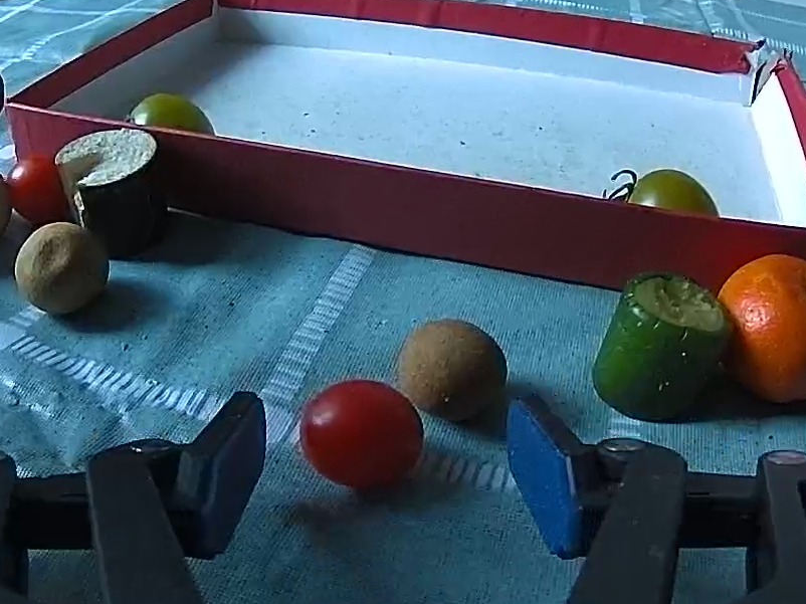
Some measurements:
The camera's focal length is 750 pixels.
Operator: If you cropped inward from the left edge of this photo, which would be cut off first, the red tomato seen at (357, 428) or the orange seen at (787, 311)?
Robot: the red tomato
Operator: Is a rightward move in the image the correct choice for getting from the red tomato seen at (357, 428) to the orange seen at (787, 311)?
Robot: yes
